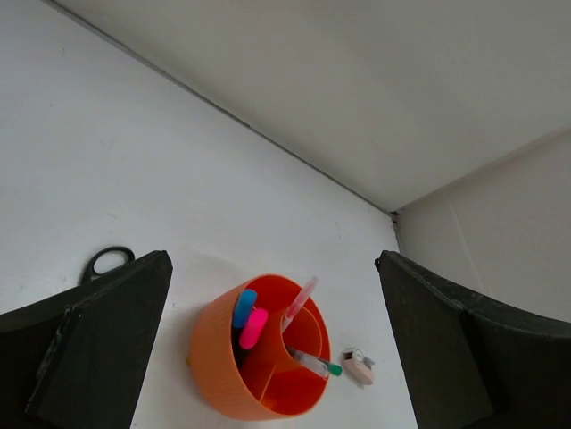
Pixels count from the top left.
the scissors lateral offset relative to the gripper - 19.4 centimeters to the left.
remaining stroke from the gripper tips to the scissors - 9.6 centimeters.
end effector advance needed to reach the organizer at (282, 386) - 2.5 centimeters.
